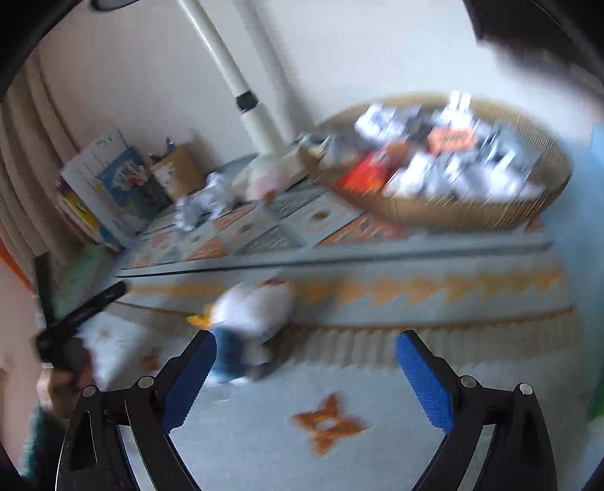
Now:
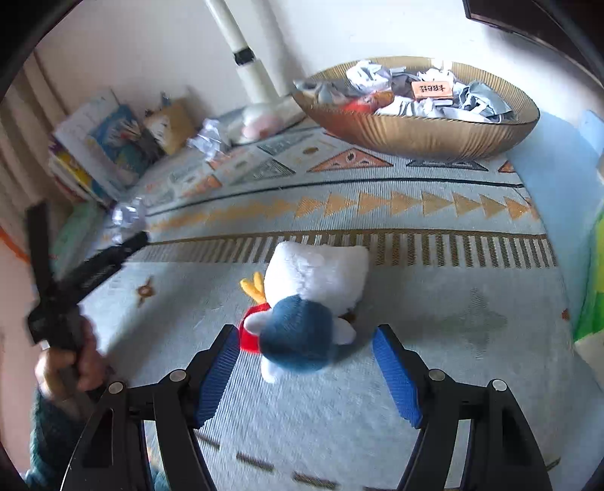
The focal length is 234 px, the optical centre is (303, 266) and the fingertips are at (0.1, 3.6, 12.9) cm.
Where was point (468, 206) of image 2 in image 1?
[495, 283]
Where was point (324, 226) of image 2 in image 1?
[336, 320]
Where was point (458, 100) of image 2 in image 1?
[482, 153]
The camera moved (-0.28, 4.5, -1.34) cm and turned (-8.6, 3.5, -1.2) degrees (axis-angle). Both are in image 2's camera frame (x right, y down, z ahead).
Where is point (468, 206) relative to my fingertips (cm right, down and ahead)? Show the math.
In image 1: (495, 283)
Lens distortion: too large to triangulate
Depth ≈ 15.0 cm
Right of the camera ≈ 13.3 cm
Down from the camera ≈ -4.9 cm
Offset = (right, down, depth) − fingertips = (13.3, -4.9, 15.0) − (0.1, 3.6, 12.9) = (13.2, -8.5, 2.1) cm
Between the fingers? no
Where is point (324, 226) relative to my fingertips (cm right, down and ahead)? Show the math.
In image 1: (336, 320)
Lens distortion: small
With the camera's turn undone = (336, 320) rotated by (8.6, -3.5, 1.2) degrees = (320, 284)
Shift in y = 284 − 226 = 58 px
Pixels from centre = 284 − 266 = 18 px
Depth = (focal length × move down − pixels from centre × move ahead) ÷ shift = (234 × 4.5 − 18 × (-1.34)) ÷ 58 = (1053 − (-24.12)) ÷ 58 = 1077.12 ÷ 58 = 18.6 cm
Right of the camera = (x − centre x) × depth ÷ focal length = (324 − 303) × 18.6 ÷ 234 = 1.7 cm
Down from the camera = (y − centre y) × depth ÷ focal length = (226 − 266) × 18.6 ÷ 234 = -3.2 cm
Offset = (right, down, depth) − fingertips = (1.7, -3.2, 18.6) − (0.1, 3.6, 12.9) = (1.6, -6.8, 5.7) cm
Between the fingers? no
